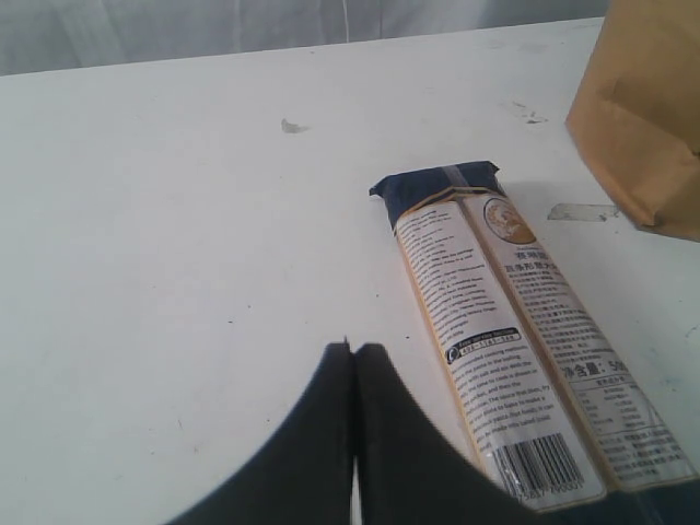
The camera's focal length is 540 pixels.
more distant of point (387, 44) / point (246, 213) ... point (387, 44)
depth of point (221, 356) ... 30.4 centimetres
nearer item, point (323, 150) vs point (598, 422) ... point (598, 422)
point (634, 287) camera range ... 33.4 centimetres
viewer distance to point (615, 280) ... 34.0 centimetres
